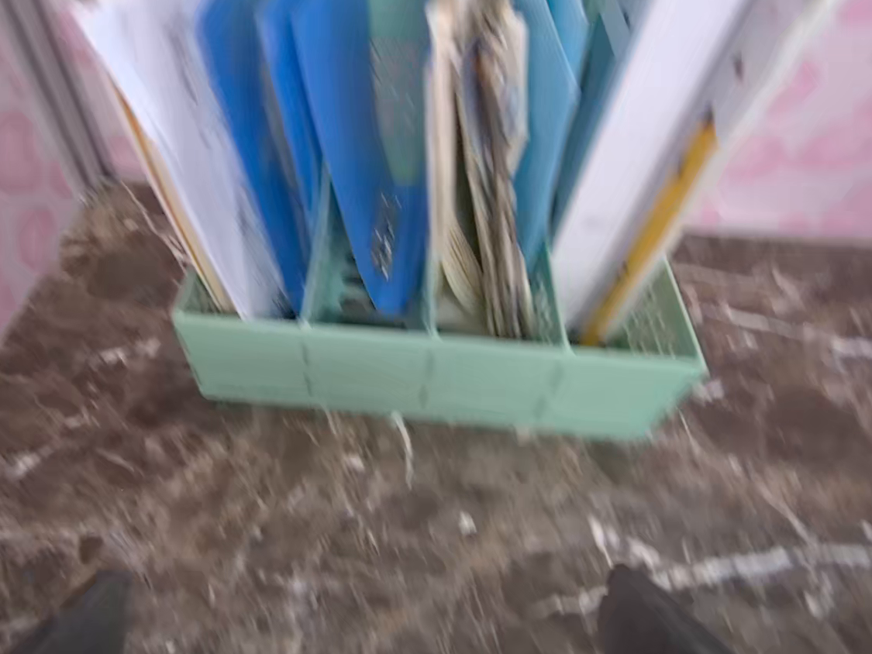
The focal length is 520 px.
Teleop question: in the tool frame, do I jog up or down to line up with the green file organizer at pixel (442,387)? Down.
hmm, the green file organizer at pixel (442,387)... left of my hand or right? Right.
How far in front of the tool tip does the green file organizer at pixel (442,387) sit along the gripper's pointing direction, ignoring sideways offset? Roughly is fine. 225mm.
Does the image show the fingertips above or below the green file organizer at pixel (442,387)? Below.
